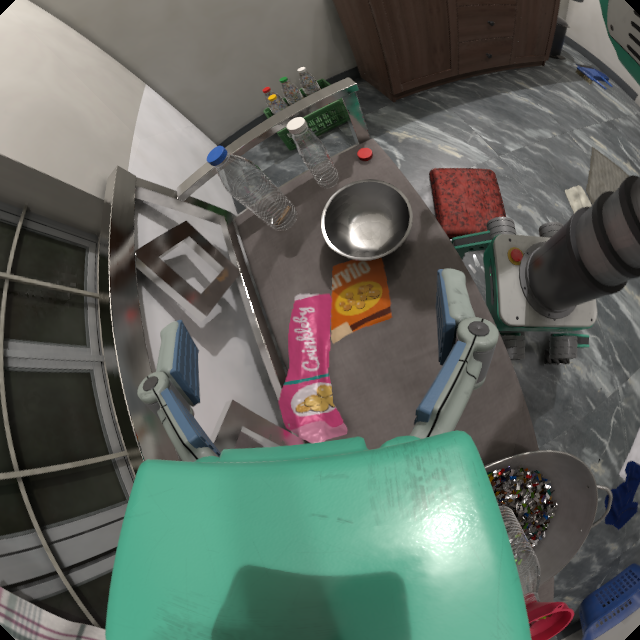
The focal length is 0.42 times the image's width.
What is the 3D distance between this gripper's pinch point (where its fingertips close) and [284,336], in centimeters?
55.7

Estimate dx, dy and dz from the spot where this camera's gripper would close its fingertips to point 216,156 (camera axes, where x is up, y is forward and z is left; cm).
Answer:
(31.2, 29.2, 19.3)

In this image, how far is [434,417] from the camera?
0.06 m

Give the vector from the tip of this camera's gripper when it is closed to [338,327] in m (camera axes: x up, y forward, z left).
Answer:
(-0.021, 0.502, -0.050)

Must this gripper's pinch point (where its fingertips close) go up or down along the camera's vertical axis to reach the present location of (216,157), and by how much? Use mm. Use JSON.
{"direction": "up", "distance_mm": 309}

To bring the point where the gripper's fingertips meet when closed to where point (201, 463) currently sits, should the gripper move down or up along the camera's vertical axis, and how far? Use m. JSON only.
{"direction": "down", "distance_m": 0.032}

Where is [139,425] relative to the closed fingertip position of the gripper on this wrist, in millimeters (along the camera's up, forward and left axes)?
(-160, 184, 262)

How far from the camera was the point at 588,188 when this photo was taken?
27.65 inches

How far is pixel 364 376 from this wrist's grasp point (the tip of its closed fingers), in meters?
0.50

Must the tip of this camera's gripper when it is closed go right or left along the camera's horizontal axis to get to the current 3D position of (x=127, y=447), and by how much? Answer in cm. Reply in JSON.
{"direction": "left", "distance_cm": 29.0}

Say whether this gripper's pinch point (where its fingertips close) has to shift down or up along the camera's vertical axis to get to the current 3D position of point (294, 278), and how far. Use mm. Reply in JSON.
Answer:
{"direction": "up", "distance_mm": 105}

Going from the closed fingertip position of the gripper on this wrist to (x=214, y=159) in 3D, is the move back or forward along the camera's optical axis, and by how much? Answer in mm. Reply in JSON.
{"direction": "forward", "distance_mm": 293}

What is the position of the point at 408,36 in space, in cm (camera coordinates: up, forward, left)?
(131.0, 67.2, -40.9)

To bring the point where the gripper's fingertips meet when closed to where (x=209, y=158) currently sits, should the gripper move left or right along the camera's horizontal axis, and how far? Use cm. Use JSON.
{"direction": "left", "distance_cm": 21.1}

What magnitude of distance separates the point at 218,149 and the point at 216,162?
0.099ft

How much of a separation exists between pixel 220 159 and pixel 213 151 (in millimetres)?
33

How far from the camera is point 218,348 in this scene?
0.67 meters

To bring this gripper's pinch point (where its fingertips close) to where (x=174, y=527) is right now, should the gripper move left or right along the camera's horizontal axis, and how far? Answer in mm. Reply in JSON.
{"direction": "left", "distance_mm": 20}

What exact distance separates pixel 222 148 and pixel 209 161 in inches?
1.41

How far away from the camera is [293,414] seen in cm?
61.2
